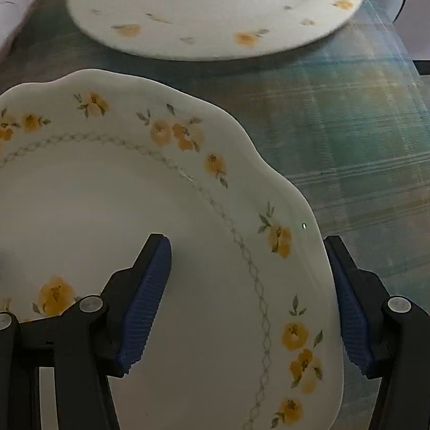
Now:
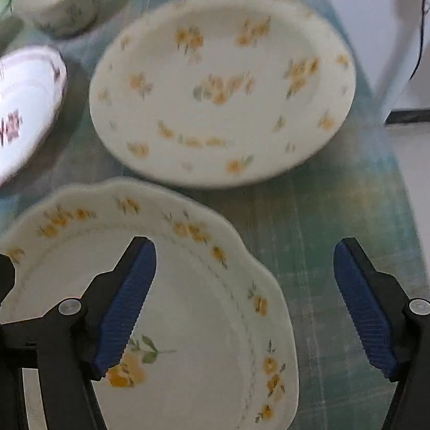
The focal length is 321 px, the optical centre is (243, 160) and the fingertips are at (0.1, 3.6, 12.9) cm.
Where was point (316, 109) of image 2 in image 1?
out of view
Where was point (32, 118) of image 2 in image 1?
out of view
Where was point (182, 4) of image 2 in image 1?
out of view
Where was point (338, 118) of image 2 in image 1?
[354, 1]
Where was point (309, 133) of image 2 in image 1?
[324, 12]
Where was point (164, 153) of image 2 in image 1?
[159, 32]
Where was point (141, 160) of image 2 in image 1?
[130, 39]
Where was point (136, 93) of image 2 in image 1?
out of view
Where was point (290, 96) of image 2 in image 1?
out of view
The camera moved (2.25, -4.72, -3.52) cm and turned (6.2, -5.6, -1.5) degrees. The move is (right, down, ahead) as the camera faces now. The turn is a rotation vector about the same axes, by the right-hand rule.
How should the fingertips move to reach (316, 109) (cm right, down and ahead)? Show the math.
In image 1: out of view, so can't triangulate
Estimated depth ≈ 20.8 cm
Right of the camera ≈ 4.9 cm
Down from the camera ≈ -3.5 cm
From the fingertips = (right, down, depth) - fingertips = (4.9, -3.5, 20.8) - (0.1, 3.6, 12.9) = (4.8, -7.1, 7.9) cm
Is that point where the fingertips would close? no
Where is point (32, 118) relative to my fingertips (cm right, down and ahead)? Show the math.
In image 1: out of view, so can't triangulate
Estimated depth ≈ 25.6 cm
Right of the camera ≈ -20.1 cm
Down from the camera ≈ -4.1 cm
From the fingertips = (right, down, depth) - fingertips = (-20.1, -4.1, 25.6) - (0.1, 3.6, 12.9) = (-20.2, -7.7, 12.7) cm
Is that point where the fingertips would close? no
